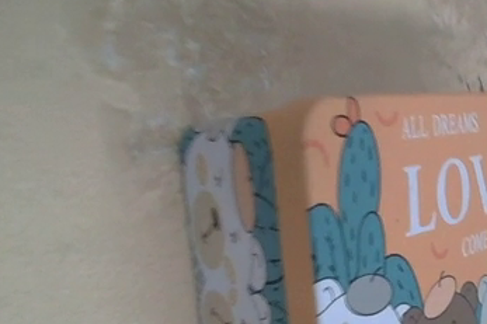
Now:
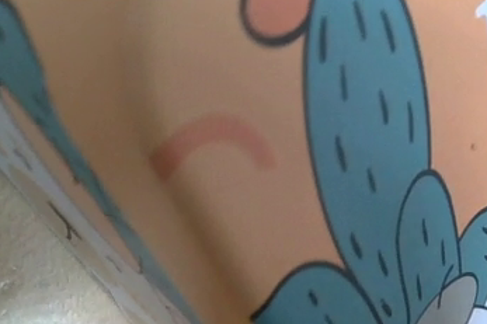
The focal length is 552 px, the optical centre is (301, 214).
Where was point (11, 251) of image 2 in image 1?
[143, 302]
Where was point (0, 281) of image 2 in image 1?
[136, 317]
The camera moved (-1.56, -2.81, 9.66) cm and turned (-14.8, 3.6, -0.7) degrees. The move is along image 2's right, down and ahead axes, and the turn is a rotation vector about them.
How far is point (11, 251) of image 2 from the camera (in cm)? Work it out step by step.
In image 1: (143, 302)
Lens distortion: small
Without the rotation = (143, 302) rotated by (14.8, -3.6, 0.7) degrees = (106, 157)
Parallax in x = 106 - 11 = 95 px
Pixels from centre = 106 - 301 = -195 px
Depth = (focal length · move right - pixels from centre · move ahead) / parallax = (552 · (-1.56) - (-195) · 9.66) / 95 = (-861.12 - (-1883.7)) / 95 = 1022.58 / 95 = 10.8 cm
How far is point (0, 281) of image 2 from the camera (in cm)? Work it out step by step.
In image 1: (136, 317)
Lens distortion: small
Without the rotation = (136, 317) rotated by (14.8, -3.6, 0.7) degrees = (100, 172)
Parallax in y = 172 - 281 = -109 px
Pixels from centre = 172 - 214 = -42 px
Depth = (focal length · move down - pixels from centre · move ahead) / parallax = (552 · (-2.81) - (-42) · 9.66) / (-109) = (-1551.12 - (-405.72)) / (-109) = -1145.4 / (-109) = 10.5 cm
